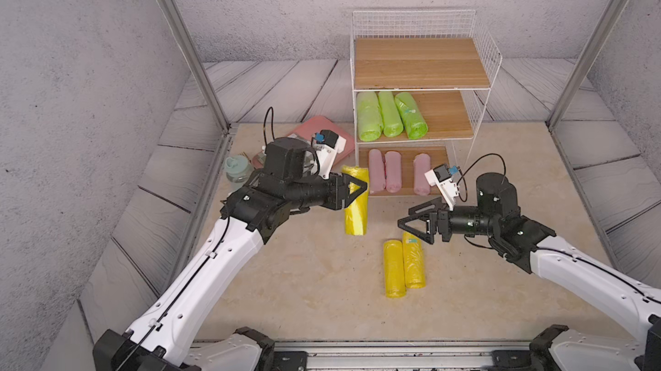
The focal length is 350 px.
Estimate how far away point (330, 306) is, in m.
0.839
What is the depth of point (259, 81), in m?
1.145
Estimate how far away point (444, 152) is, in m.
1.146
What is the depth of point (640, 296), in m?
0.454
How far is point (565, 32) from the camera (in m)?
1.010
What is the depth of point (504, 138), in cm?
121.3
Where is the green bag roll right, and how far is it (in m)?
(392, 126), 0.839 m
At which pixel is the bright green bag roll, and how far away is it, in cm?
(416, 128), 83.8 cm
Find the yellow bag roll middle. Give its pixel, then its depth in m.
(394, 267), 0.856 m
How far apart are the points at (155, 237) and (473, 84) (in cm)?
85.6
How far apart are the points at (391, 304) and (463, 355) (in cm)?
19.0
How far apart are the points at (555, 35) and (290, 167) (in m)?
0.894
